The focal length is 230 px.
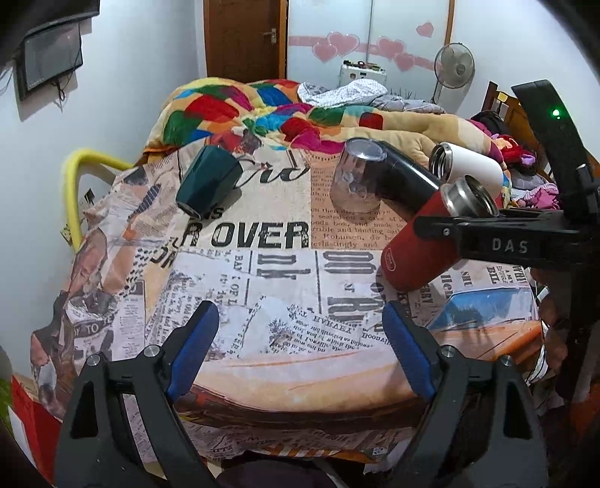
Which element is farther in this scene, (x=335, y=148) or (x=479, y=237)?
(x=335, y=148)

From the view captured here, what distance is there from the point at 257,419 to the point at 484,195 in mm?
292

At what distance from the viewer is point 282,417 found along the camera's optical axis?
169 millimetres

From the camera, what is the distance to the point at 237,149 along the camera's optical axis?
1.528 ft

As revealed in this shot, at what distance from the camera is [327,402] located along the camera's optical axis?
0.541 ft

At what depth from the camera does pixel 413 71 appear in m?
1.512

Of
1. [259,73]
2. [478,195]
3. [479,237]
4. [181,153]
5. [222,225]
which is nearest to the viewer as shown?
[479,237]

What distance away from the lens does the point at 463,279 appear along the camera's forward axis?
23.7cm

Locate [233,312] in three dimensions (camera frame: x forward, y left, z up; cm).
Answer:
(21.6, 6.8, -7.1)

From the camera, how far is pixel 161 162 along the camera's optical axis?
574mm

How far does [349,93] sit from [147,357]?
1.071 meters

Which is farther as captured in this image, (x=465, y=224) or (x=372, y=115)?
(x=372, y=115)

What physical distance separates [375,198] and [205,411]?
32.4 cm

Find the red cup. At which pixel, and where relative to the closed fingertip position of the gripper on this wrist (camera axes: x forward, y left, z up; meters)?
[419,247], offset (0.043, -0.099, 0.030)

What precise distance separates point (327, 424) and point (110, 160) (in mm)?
1462

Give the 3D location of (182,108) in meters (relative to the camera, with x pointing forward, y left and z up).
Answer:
(0.583, 0.387, 0.433)

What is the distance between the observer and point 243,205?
12.31 inches

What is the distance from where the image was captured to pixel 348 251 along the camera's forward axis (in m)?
0.263
